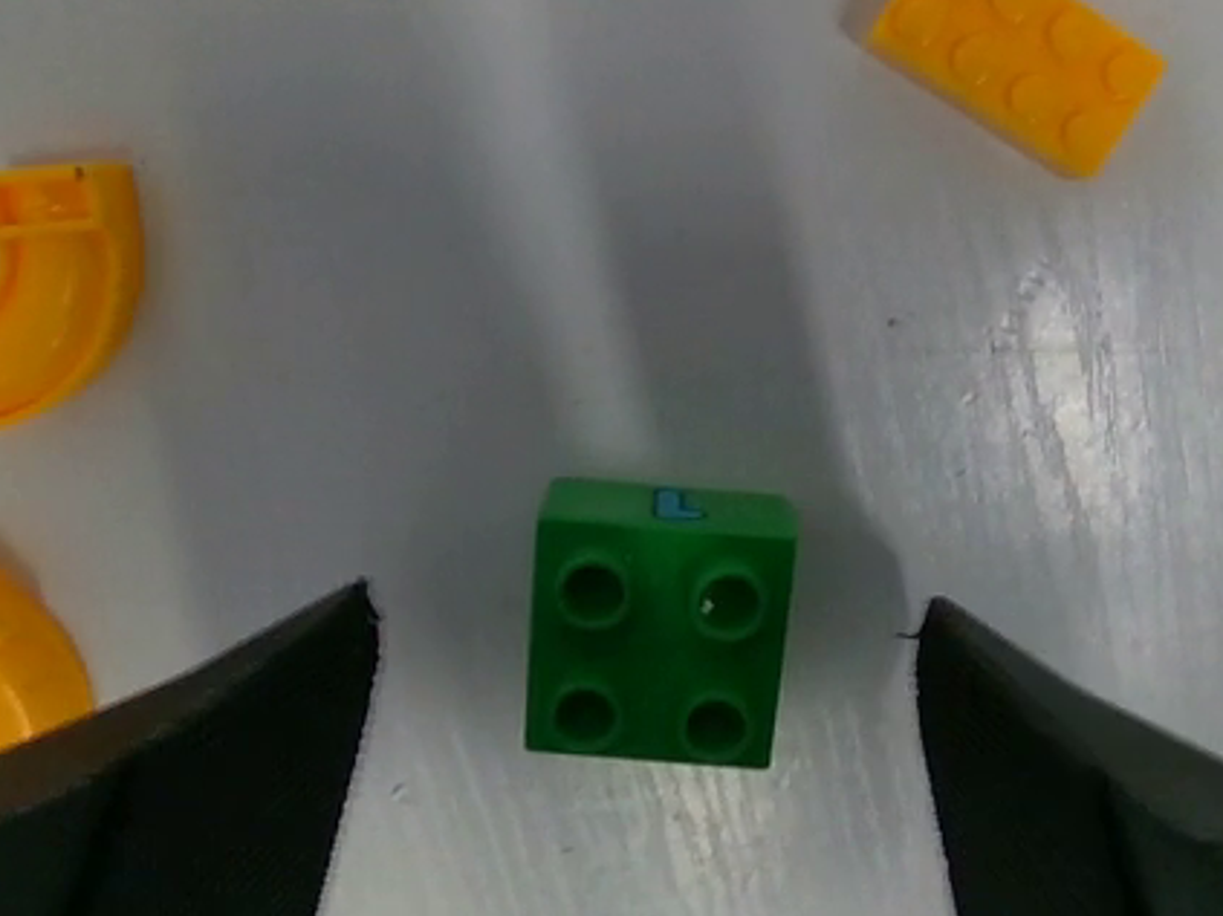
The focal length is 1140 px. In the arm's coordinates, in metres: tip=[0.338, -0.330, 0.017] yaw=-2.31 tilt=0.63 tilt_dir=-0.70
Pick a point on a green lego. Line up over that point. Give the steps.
Green lego: at (663, 628)
Going straight down, the gripper lands at: (639, 618)
Offset right in the image: about 0.004 m
Offset up in the image: about 0.003 m
Image right, in the arm's axes = (cos(yaw), sin(yaw)) = (cos(-2.31), sin(-2.31)) = (-0.674, -0.739)
Image up, in the arm's axes = (-sin(yaw), cos(yaw)) = (0.739, -0.674)
Move = offset right * image right + offset up * image up = 0.004 * (-0.674, -0.739) + 0.003 * (0.739, -0.674) = (0.000, -0.005) m
Goal = tip + move = (0.338, -0.330) + (0.000, -0.005) = (0.338, -0.335) m
Distance to move = sqrt(0.000^2 + (-0.005)^2) = 0.005 m
Lined up before the move (within 0.02 m)? 0.005 < 0.02, so yes
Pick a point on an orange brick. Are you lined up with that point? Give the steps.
Orange brick: at (1013, 44)
Going straight down, the gripper lands at: (639, 618)
Offset right in the image: about 0.044 m
Offset up in the image: about 0.072 m
Image right, in the arm's axes = (cos(yaw), sin(yaw)) = (cos(-2.31), sin(-2.31)) = (-0.674, -0.739)
Image up, in the arm's axes = (-sin(yaw), cos(yaw)) = (0.739, -0.674)
Move = offset right * image right + offset up * image up = 0.044 * (-0.674, -0.739) + 0.072 * (0.739, -0.674) = (0.024, -0.081) m
Goal = tip + move = (0.338, -0.330) + (0.024, -0.081) = (0.362, -0.411) m
Distance to move = sqrt(0.024^2 + (-0.081)^2) = 0.084 m
Lined up (within 0.02 m)? 0.084 >= 0.02, so no
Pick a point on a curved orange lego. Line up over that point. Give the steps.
Curved orange lego: at (15, 304)
Going straight down, the gripper lands at: (639, 618)
Offset right in the image: about -0.079 m
Offset up in the image: about 0.040 m
Image right, in the arm's axes = (cos(yaw), sin(yaw)) = (cos(-2.31), sin(-2.31)) = (-0.674, -0.739)
Image up, in the arm's axes = (-sin(yaw), cos(yaw)) = (0.739, -0.674)
Move = offset right * image right + offset up * image up = -0.079 * (-0.674, -0.739) + 0.040 * (0.739, -0.674) = (0.083, 0.031) m
Goal = tip + move = (0.338, -0.330) + (0.083, 0.031) = (0.421, -0.299) m
Distance to move = sqrt(0.083^2 + 0.031^2) = 0.089 m
Lined up before the move (within 0.02 m)? 0.089 >= 0.02, so no
